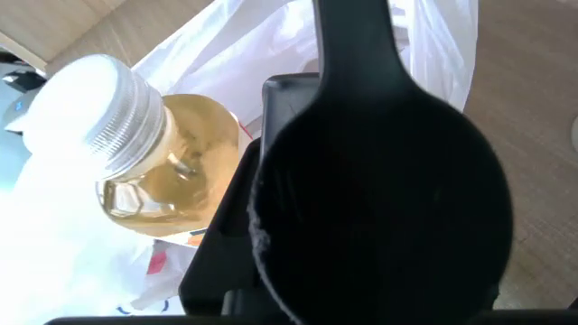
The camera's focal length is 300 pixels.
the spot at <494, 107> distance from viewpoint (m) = 0.242
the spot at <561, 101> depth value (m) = 0.230
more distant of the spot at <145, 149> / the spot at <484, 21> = spot at <484, 21>
